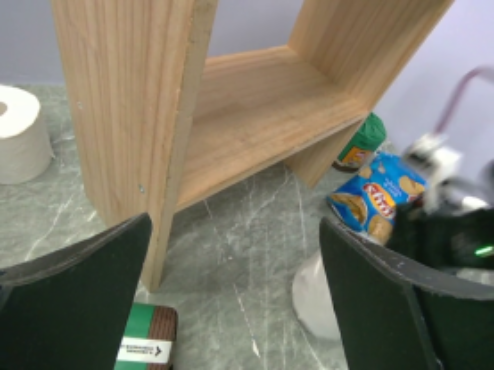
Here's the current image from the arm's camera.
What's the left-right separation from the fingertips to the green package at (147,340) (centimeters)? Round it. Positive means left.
+9

